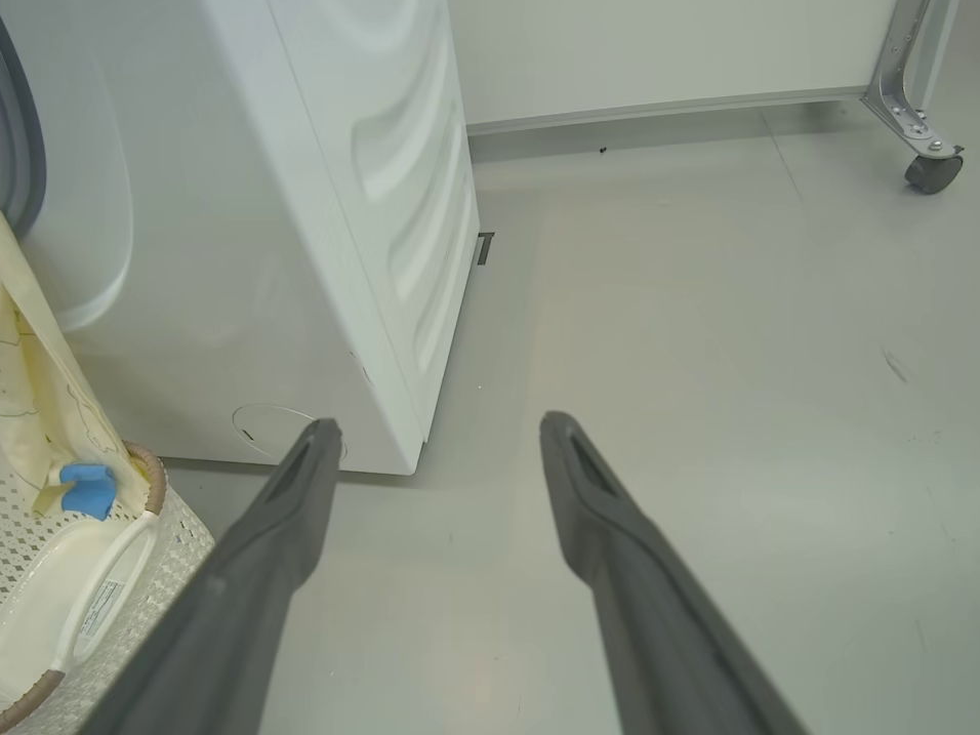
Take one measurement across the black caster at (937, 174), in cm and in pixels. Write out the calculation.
True size ≈ 6.7 cm
Opposite edges: (905, 176), (957, 174)
Size in pixels = √((957 − 905)² + (176 − 174)²) = 52 px
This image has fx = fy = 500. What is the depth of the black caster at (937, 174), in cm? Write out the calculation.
Distance = focal length × true size ÷ size in pixels = 500 × 6.7 ÷ 52 = 64.4 cm
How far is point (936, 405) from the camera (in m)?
0.479
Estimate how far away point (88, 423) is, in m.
0.430
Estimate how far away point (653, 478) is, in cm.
48.0
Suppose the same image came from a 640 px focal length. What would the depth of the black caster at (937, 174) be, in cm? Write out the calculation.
Distance = focal length × true size ÷ size in pixels = 640 × 6.7 ÷ 52 = 82.5 cm
